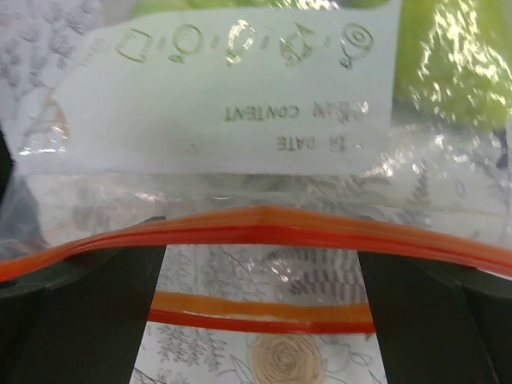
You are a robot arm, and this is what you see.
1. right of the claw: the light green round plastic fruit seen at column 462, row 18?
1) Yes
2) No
1) Yes
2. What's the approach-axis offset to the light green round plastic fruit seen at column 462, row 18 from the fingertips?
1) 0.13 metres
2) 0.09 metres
2) 0.09 metres
